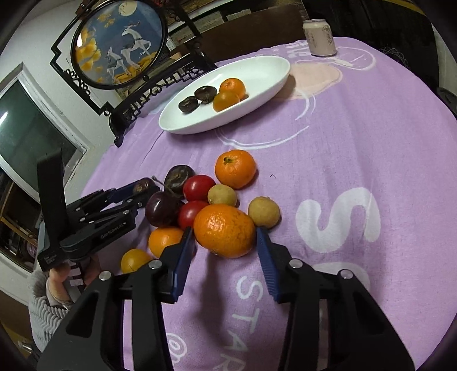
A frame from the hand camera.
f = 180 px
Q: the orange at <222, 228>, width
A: around 4.4 cm
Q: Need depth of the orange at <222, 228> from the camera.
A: around 10.8 cm
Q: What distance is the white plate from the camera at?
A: around 28.0 cm
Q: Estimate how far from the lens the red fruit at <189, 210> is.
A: around 14.3 cm
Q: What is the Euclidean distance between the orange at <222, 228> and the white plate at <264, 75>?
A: around 30.2 cm
